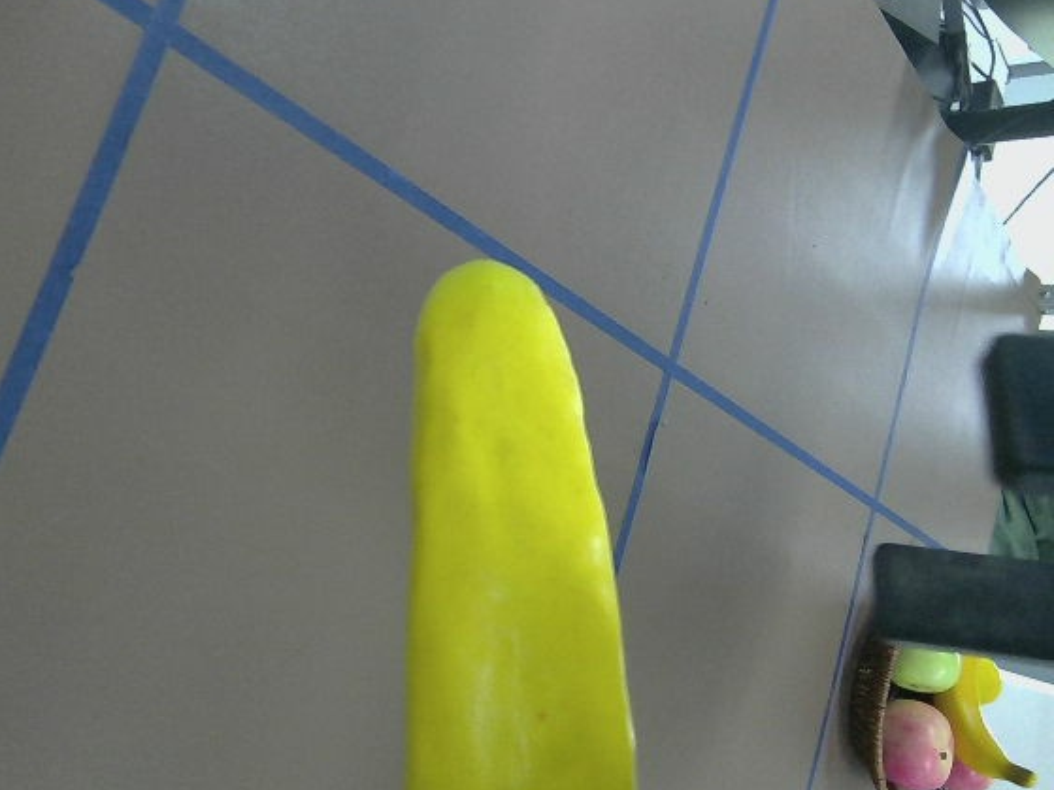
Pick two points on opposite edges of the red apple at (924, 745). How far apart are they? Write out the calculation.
Real size ~ 6.6 cm
Edge pixels: (883, 745), (953, 745)
Apparent size = 953 - 883 = 70 px
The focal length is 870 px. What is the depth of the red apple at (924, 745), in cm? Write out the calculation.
Depth = focal length * real size / apparent size = 870 * 6.6 / 70 = 82.0 cm
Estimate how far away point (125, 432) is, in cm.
34.8
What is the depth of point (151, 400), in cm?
35.4
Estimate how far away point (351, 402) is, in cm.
42.3
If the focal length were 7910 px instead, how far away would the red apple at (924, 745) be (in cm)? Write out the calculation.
Depth = focal length * real size / apparent size = 7910 * 6.6 / 70 = 745.8 cm
